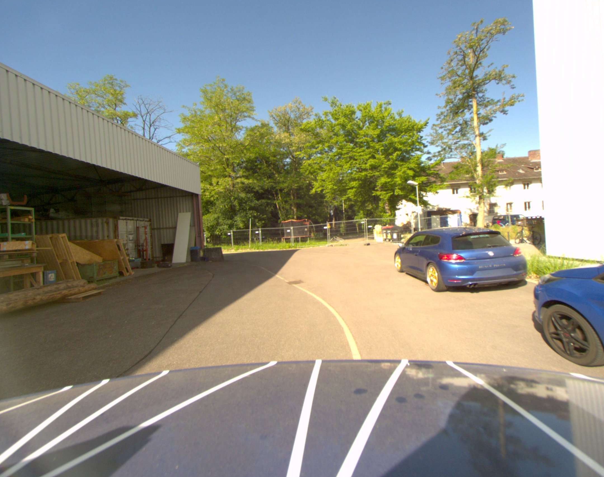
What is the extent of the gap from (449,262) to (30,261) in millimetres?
9893

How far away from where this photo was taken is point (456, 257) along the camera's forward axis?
4.79m

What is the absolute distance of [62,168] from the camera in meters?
12.9

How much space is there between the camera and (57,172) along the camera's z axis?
523 inches

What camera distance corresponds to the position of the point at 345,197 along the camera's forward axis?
26337 millimetres

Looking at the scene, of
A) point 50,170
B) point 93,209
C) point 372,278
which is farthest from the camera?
point 93,209

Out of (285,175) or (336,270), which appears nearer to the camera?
(336,270)

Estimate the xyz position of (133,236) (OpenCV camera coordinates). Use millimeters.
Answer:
(-8714, -111, 14144)

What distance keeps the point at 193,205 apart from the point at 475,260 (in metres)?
14.5

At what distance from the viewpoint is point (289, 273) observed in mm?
10447

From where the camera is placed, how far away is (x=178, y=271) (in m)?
12.0

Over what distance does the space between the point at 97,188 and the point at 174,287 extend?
1208cm

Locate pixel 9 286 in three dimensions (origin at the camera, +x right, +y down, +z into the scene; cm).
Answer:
(-819, 134, 790)

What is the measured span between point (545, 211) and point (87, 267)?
1489 cm

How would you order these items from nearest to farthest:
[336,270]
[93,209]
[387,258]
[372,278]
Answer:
[372,278] < [336,270] < [387,258] < [93,209]

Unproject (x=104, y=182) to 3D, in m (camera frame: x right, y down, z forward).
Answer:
(-11.53, -3.31, 15.97)

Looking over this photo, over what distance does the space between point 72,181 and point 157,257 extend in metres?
5.99

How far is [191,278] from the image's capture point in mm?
10174

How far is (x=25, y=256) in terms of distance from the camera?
267 inches

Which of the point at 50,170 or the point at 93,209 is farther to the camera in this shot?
the point at 93,209

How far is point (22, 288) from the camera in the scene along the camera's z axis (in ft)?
27.3

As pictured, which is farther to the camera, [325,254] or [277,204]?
[277,204]

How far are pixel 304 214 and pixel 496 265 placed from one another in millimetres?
31908
